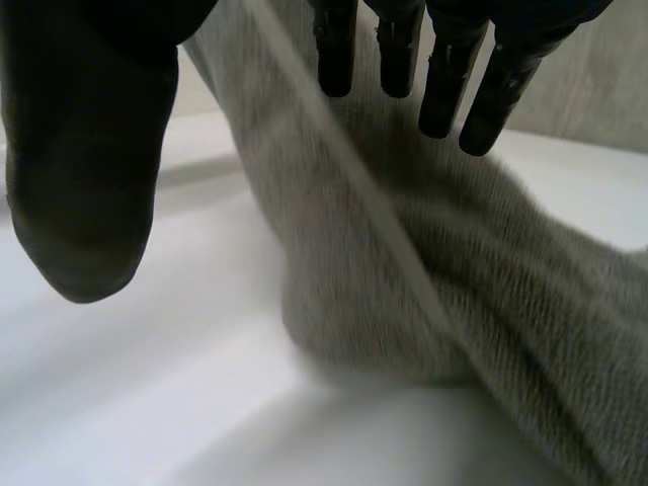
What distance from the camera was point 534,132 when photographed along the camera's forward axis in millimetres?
653

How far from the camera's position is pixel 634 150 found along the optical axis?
56.8 cm

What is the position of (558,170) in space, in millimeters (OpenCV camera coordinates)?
(320, -93, 532)

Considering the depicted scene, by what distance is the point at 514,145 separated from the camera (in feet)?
2.03

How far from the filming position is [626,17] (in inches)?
20.85

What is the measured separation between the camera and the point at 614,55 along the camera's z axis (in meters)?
0.55

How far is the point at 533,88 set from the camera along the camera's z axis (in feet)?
2.08

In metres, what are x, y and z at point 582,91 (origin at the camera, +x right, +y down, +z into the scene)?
(0.391, -0.221, 0.589)

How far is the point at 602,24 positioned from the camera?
21.58 inches

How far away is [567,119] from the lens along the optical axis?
61.5cm

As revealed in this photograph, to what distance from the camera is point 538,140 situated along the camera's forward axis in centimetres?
62.8
